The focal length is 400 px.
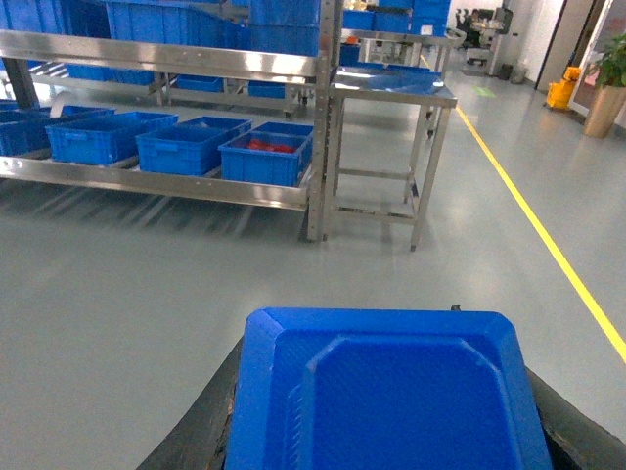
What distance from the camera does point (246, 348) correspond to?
6.7cm

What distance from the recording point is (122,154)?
1.947m

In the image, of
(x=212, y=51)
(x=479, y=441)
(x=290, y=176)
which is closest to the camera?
(x=479, y=441)

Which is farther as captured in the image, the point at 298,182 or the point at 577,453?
the point at 298,182

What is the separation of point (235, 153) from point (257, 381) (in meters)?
1.760

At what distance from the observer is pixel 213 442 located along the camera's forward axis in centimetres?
6.1

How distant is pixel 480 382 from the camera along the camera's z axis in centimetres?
6.4

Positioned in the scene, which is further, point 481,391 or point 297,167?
point 297,167

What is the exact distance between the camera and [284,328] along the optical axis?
66 mm

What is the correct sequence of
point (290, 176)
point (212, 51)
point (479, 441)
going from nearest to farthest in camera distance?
point (479, 441)
point (212, 51)
point (290, 176)

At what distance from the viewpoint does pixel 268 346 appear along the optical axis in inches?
2.55

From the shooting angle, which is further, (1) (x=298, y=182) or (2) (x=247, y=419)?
(1) (x=298, y=182)

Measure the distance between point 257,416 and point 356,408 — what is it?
0.015 meters

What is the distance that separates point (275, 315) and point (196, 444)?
23 mm

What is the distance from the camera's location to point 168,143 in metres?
1.789

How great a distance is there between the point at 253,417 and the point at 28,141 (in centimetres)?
238.9

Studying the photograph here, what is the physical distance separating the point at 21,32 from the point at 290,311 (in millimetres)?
2014

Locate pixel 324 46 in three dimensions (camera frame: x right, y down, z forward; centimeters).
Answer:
(0.7, -77.2, 153.6)

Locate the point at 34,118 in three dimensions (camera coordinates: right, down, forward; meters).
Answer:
(-1.466, -0.642, 2.011)

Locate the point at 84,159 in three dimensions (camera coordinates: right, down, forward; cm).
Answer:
(-112.6, -40.6, 187.0)

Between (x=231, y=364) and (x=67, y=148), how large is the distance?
218.7 centimetres

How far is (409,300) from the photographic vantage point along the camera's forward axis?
173.9 cm

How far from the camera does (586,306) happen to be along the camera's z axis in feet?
5.835
